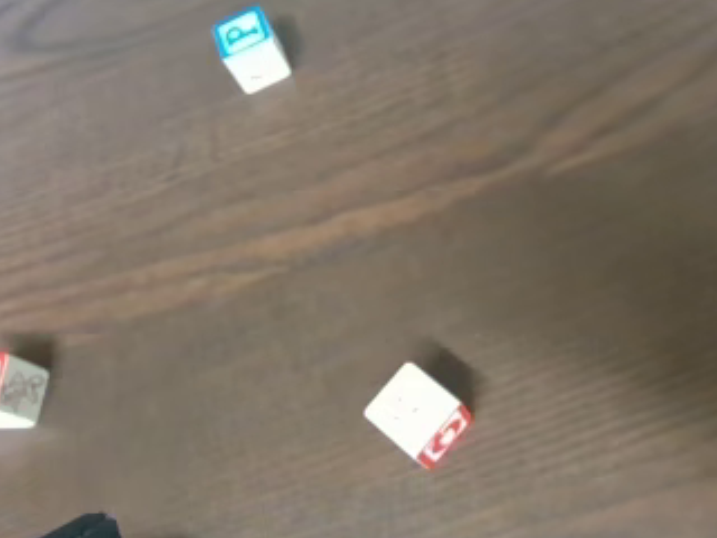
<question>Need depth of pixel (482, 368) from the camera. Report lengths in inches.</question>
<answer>Around 12.9 inches.</answer>
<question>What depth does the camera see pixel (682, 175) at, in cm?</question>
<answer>It's roughly 33.6 centimetres from the lens.</answer>
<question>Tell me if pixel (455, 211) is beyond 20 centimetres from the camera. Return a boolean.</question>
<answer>True</answer>
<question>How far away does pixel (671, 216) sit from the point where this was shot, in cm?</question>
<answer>Estimated at 32.9 centimetres.</answer>
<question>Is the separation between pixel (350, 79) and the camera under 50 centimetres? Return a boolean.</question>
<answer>True</answer>
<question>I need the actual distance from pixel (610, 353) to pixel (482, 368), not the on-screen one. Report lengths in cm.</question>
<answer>My estimate is 5.8 centimetres.</answer>
